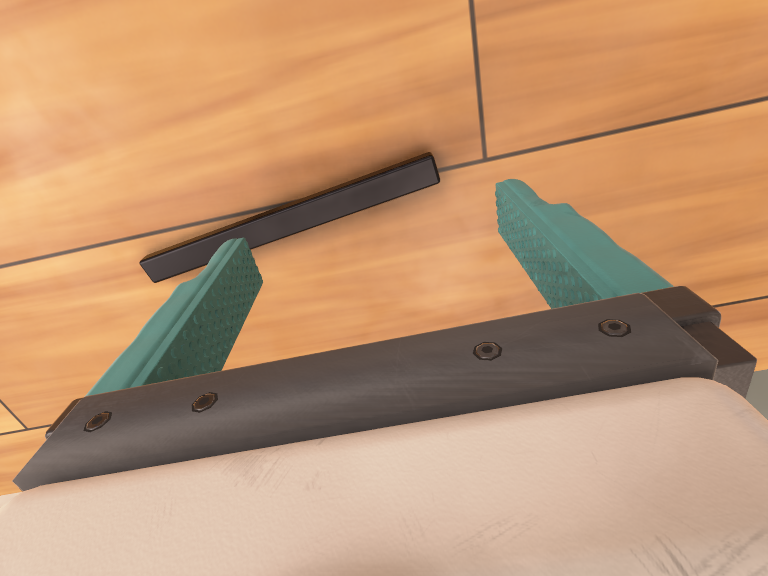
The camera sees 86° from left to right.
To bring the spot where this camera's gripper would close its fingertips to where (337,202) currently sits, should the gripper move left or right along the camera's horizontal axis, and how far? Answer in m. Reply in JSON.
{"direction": "left", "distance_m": 0.020}

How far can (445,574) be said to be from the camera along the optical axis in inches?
1.62

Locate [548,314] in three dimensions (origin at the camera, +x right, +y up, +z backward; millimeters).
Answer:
(29, -5, -74)

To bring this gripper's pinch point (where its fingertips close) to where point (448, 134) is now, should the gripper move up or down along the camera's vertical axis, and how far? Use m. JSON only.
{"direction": "up", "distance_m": 0.057}

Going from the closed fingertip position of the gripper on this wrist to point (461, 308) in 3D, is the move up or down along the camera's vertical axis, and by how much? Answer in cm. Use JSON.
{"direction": "down", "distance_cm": 3.7}

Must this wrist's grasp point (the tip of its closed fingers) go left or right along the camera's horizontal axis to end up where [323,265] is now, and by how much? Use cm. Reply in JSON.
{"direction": "left", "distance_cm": 3.2}

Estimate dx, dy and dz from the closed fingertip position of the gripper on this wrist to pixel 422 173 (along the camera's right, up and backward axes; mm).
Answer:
(25, 37, -32)

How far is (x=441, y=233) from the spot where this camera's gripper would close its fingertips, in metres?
0.073

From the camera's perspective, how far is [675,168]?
0.750 feet

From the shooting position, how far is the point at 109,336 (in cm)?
27.8

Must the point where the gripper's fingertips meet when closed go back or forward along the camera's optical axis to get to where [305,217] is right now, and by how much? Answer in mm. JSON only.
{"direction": "forward", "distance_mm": 43}

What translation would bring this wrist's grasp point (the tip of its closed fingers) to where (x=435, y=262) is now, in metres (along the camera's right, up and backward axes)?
(0.037, -0.008, -0.071)

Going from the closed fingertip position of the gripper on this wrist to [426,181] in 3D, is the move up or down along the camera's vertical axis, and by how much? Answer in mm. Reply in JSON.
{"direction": "up", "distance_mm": 33}

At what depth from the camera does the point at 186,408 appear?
0.073m

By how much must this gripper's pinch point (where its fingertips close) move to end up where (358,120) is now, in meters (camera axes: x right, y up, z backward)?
(-0.008, 0.063, -0.029)

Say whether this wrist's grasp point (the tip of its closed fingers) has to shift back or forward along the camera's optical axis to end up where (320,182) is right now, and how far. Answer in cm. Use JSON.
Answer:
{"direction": "forward", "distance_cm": 4.4}

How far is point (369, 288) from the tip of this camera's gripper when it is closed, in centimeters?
8.3

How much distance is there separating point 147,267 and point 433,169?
0.174 meters
